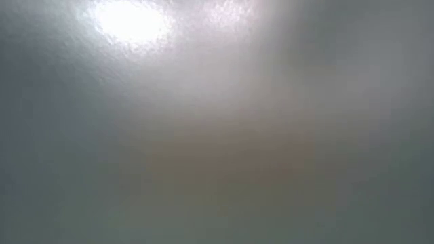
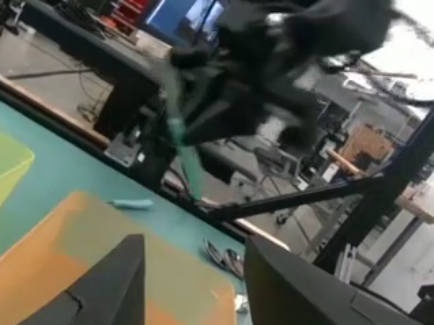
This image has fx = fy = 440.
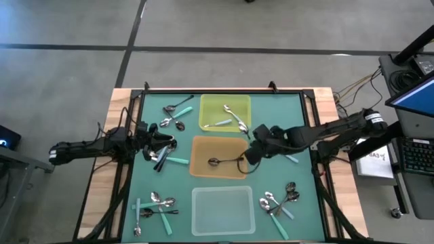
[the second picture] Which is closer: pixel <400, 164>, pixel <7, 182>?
pixel <7, 182>
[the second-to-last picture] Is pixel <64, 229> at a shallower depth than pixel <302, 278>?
no
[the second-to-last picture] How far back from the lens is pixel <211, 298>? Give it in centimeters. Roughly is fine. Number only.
44
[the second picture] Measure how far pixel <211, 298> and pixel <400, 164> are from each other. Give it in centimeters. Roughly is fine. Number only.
46
